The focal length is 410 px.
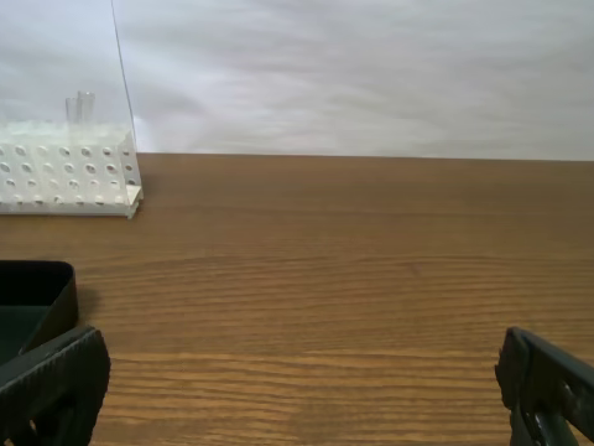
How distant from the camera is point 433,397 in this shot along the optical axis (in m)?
0.282

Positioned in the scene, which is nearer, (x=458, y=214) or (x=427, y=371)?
(x=427, y=371)

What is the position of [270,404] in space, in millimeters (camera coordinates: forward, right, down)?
(272, -18, 123)

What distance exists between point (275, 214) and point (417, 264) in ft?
0.565

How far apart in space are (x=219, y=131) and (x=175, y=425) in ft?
1.455

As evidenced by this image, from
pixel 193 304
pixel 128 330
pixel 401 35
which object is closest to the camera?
pixel 128 330

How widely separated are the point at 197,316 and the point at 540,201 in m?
0.468

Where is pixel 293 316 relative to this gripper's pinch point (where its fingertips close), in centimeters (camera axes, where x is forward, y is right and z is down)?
(24.4, -0.4, 4.8)

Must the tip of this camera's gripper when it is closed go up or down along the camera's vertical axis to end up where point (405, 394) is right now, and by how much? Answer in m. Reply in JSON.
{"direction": "down", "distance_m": 0.089}

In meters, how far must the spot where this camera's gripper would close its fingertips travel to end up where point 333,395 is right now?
0.203

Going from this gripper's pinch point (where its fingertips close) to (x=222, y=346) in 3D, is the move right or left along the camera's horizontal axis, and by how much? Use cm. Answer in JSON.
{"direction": "left", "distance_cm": 5.9}

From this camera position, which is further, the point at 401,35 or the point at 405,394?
the point at 401,35

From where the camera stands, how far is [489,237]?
1.499 feet

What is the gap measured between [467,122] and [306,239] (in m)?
0.349

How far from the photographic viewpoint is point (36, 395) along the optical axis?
0.075 m

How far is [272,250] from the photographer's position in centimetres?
42.1

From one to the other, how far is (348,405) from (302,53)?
452 mm

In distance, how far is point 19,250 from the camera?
407 millimetres

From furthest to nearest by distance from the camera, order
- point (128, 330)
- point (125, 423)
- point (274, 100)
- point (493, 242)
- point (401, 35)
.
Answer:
point (274, 100)
point (401, 35)
point (493, 242)
point (128, 330)
point (125, 423)

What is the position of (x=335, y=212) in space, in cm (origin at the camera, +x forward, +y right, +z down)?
(49.2, 4.7, -1.3)

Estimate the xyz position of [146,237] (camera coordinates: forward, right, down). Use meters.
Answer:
(0.433, -0.160, 0.015)

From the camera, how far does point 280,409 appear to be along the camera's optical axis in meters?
0.269

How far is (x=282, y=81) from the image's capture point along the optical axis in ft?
1.879

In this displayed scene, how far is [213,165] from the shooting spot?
592 millimetres

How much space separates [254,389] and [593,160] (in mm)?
679

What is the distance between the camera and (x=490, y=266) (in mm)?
410

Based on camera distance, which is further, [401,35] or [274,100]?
[274,100]
